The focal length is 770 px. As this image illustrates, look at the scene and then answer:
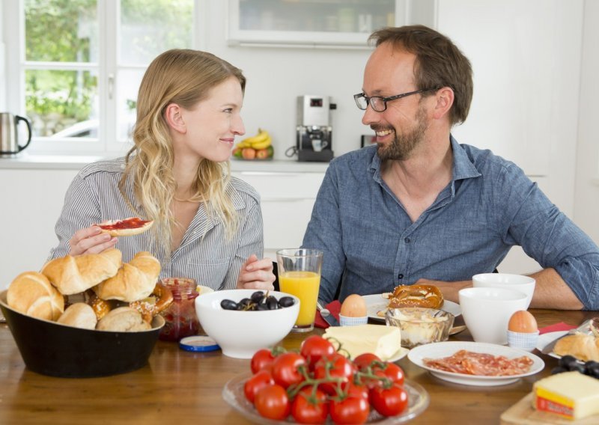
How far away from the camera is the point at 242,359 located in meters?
1.36

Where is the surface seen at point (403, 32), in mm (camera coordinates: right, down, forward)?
(302, -524, 2229)

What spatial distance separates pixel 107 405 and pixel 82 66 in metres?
3.86

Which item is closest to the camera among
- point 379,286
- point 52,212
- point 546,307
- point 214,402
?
point 214,402

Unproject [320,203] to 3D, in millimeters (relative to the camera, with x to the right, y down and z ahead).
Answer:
(63, -25, 2248)

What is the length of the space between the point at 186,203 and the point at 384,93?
65 centimetres

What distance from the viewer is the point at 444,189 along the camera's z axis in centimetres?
212

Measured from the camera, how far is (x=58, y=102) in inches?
185

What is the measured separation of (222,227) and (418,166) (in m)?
0.59

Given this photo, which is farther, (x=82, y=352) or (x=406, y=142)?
(x=406, y=142)

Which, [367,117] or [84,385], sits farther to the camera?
[367,117]

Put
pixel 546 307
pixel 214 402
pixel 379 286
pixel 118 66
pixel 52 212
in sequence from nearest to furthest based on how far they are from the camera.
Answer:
pixel 214 402, pixel 546 307, pixel 379 286, pixel 52 212, pixel 118 66

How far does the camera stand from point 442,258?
2.11 m

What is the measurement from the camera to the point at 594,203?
3801 millimetres

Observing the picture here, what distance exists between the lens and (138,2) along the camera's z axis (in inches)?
183

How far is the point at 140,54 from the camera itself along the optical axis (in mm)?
4680

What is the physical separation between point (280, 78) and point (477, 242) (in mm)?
2766

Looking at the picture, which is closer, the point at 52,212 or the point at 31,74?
the point at 52,212

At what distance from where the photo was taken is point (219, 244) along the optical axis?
2152 mm

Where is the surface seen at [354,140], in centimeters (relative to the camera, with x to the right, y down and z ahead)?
(34, -45, 474)

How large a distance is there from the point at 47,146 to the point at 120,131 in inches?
17.5

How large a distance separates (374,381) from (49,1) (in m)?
4.22

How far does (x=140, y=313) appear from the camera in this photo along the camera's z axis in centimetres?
130
